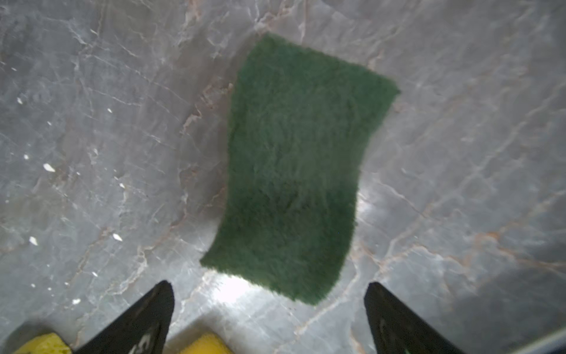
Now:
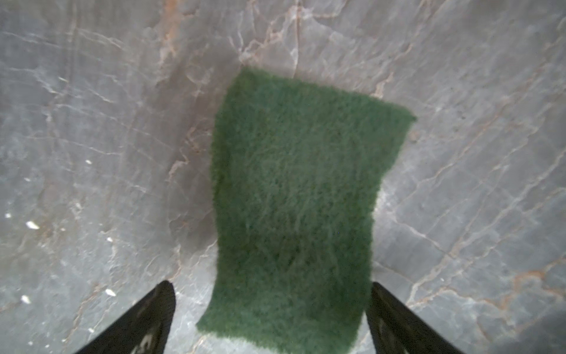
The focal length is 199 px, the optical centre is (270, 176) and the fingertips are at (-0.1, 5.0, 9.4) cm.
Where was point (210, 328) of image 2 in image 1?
[212, 264]
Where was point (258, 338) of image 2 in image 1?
[254, 275]
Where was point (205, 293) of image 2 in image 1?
[206, 241]
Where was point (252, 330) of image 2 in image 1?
[249, 268]
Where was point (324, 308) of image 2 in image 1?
[314, 249]
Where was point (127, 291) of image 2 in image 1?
[134, 236]
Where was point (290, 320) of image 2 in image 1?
[283, 259]
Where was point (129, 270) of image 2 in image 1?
[138, 216]
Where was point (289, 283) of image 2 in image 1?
[285, 224]
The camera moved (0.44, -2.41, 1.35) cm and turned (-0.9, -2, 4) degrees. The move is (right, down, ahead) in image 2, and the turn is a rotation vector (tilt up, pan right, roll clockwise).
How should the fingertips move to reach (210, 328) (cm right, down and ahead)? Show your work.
Same point in image 1: (212, 264)
Lens distortion: small
With the camera's turn undone = (212, 264) rotated by (0.9, 2, -4) degrees = (226, 263)
Parallax in y = 263 - 328 = -65 px
Pixels from centre = 263 - 176 = 87 px
Depth = (focal length · move down - pixels from centre · move ahead) / parallax = (199 · (-2.41) - 87 · 1.35) / (-65) = (-479.59 - 117.45) / (-65) = -597.04 / (-65) = 9.2 cm
Right of the camera ≈ -2.8 cm
Down from the camera ≈ 6.6 cm
Offset = (right, down, depth) - fingertips = (-2.8, 6.6, 9.2) - (-0.1, 5.0, 9.4) = (-2.7, 1.6, -0.2) cm
Between the fingers? maybe
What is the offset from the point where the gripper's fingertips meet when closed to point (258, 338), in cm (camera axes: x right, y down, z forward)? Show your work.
Same point in image 1: (254, 275)
Lens distortion: small
With the camera's turn undone = (254, 275) rotated by (0.9, 2, -4) degrees = (268, 272)
Parallax in y = 272 - 338 = -66 px
Pixels from centre = 272 - 176 = 96 px
Depth = (focal length · move down - pixels from centre · move ahead) / parallax = (199 · (-2.41) - 96 · 1.35) / (-66) = (-479.59 - 129.6) / (-66) = -609.19 / (-66) = 9.2 cm
Right of the camera ≈ -0.5 cm
Down from the camera ≈ 7.0 cm
Offset = (right, down, depth) - fingertips = (-0.5, 7.0, 9.2) - (-0.1, 5.0, 9.4) = (-0.4, 2.0, -0.2) cm
Between the fingers? maybe
